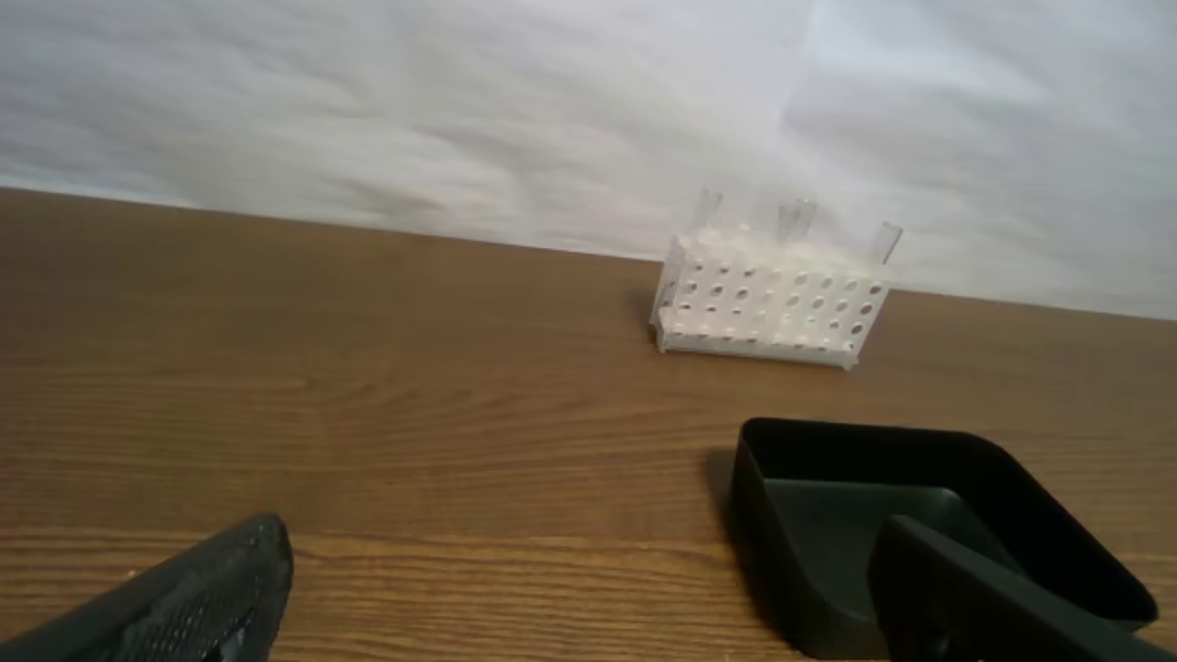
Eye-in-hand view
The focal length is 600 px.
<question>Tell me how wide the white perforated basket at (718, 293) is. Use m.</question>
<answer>about 0.097m</answer>
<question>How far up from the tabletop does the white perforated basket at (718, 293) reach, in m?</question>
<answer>about 0.091m</answer>
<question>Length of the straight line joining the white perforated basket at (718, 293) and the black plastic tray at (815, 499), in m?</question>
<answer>about 0.176m</answer>
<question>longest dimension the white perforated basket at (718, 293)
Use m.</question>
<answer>about 0.183m</answer>
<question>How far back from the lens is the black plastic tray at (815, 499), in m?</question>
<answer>about 0.369m</answer>
